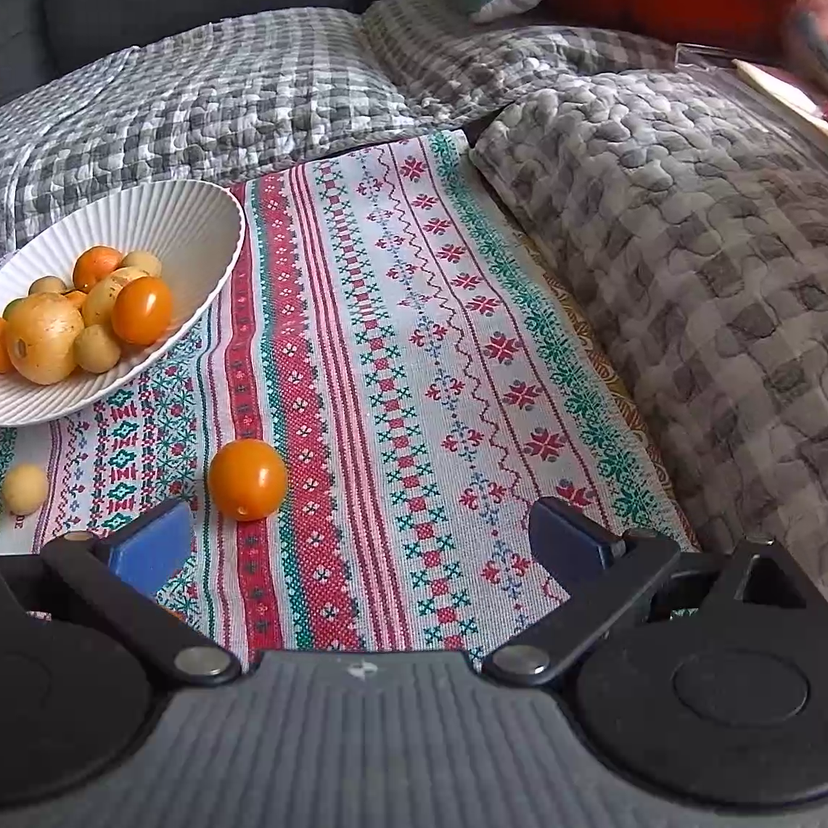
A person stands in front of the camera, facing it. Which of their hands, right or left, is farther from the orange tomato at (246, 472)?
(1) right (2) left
(2) left
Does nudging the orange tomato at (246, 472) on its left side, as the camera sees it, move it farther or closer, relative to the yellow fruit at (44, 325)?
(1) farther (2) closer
(1) farther
